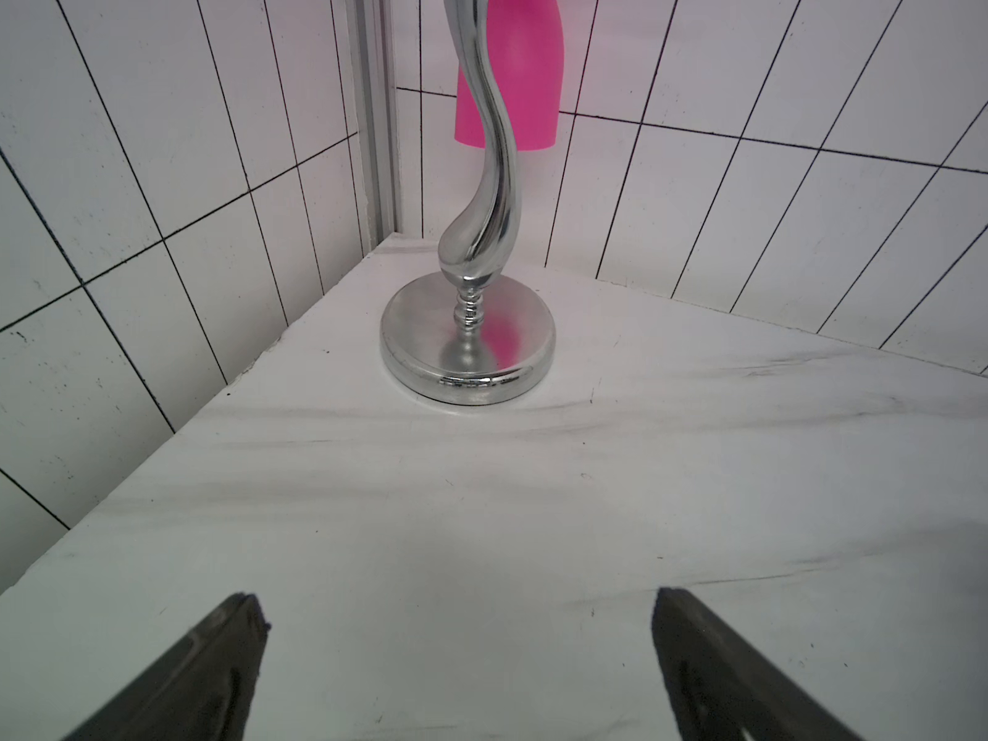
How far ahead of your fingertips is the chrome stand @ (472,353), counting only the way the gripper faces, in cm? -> 22.3 cm
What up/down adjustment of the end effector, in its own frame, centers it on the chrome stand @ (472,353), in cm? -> Down by 4.3 cm
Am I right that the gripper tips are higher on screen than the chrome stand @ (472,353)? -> No
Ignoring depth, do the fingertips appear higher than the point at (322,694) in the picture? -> Yes
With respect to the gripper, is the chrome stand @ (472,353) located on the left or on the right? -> Right
